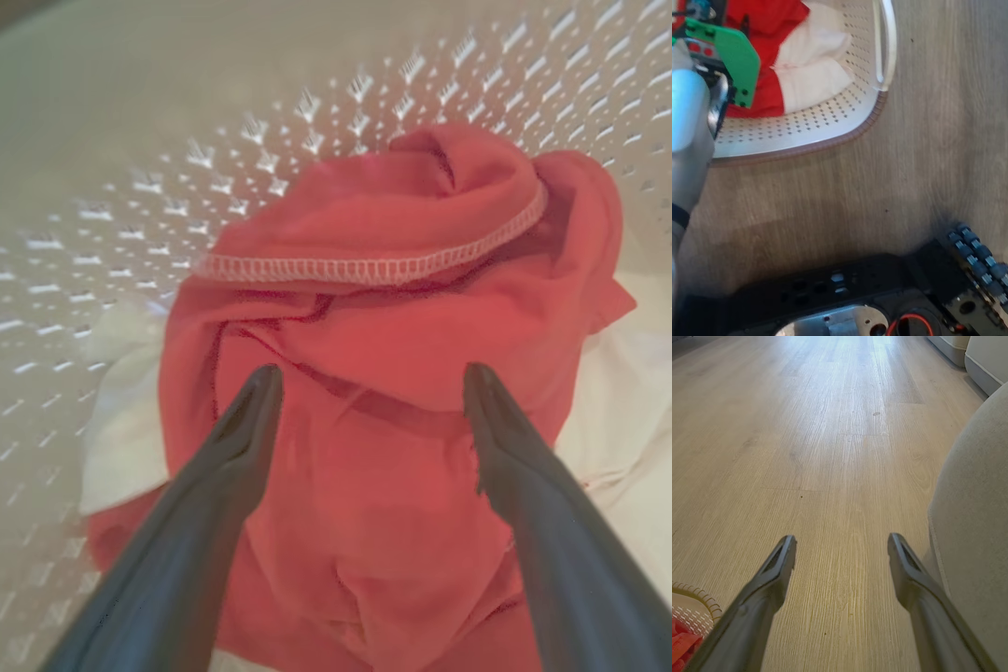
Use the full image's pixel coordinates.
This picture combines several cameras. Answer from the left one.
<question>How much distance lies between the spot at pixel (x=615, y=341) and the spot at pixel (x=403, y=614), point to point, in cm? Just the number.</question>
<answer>14.7</answer>
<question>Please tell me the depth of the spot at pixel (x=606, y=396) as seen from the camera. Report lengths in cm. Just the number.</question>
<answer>19.4</answer>
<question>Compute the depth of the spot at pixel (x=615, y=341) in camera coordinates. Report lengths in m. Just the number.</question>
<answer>0.197</answer>
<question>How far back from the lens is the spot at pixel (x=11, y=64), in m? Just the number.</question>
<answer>0.134</answer>
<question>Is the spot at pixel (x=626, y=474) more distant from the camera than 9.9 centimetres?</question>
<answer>yes</answer>
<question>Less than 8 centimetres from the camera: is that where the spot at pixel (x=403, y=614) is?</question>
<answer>no</answer>
